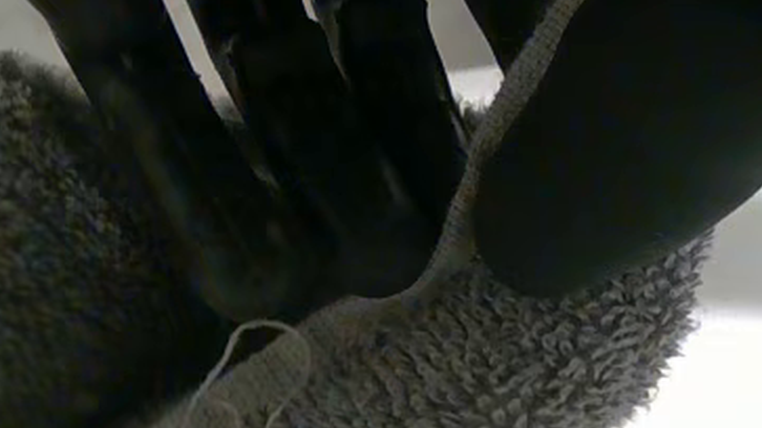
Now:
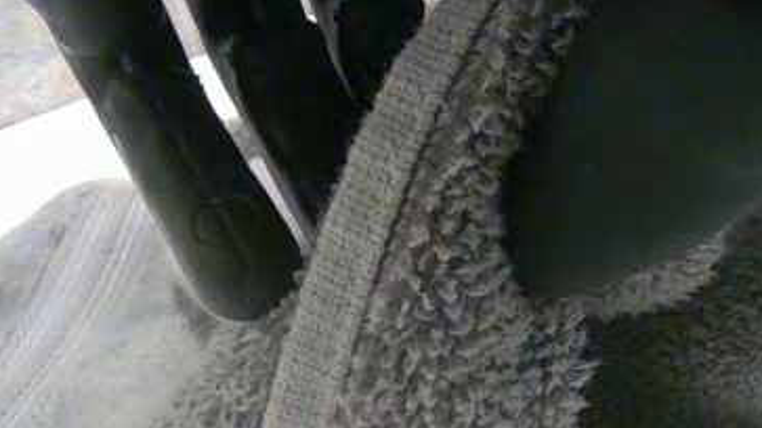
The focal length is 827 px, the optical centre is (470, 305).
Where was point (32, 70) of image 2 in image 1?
out of view
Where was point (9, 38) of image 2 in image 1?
out of view
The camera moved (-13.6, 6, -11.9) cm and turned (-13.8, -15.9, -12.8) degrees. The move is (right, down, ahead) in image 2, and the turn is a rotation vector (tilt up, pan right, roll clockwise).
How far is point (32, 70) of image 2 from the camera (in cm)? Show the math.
Same point in image 1: out of view, so can't triangulate
Depth ≈ 67.3 cm
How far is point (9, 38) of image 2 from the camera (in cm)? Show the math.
Same point in image 1: out of view, so can't triangulate
Depth ≈ 65.6 cm
